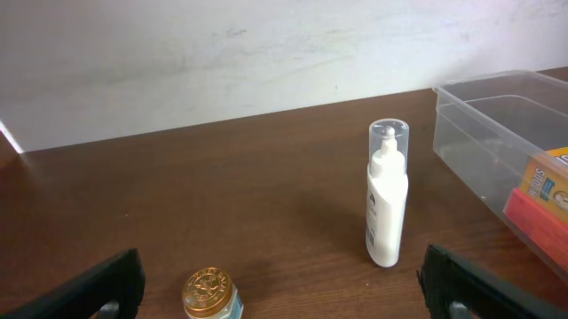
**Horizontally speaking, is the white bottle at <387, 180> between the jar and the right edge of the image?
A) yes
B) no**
A

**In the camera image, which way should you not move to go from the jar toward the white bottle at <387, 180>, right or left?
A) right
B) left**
B

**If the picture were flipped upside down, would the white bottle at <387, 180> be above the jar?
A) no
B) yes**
A

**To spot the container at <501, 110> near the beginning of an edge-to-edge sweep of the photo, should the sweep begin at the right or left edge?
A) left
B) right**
B

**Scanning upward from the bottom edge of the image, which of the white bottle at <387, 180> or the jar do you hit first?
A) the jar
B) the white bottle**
A

